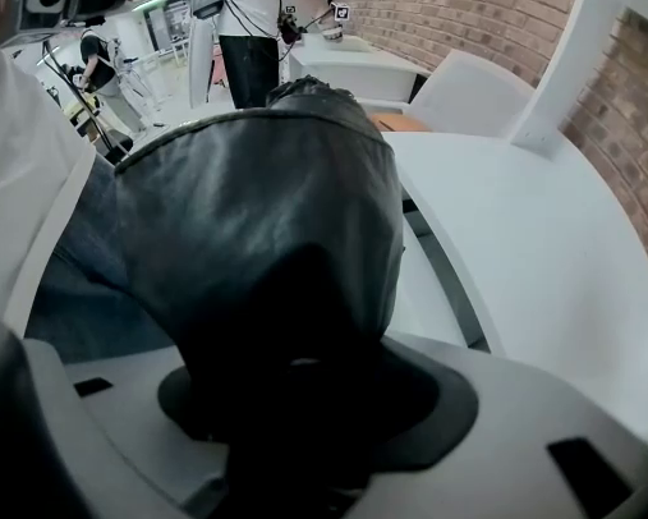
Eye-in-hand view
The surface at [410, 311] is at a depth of 31.0 centimetres.
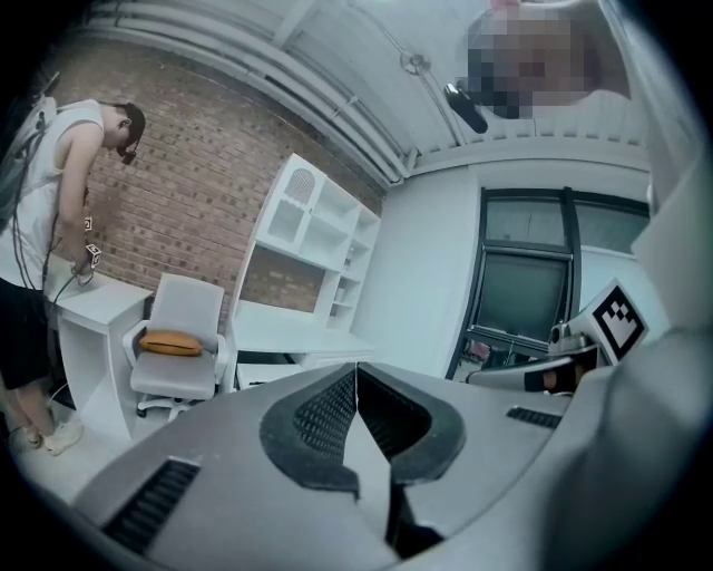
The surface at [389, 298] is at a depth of 164.3 centimetres.
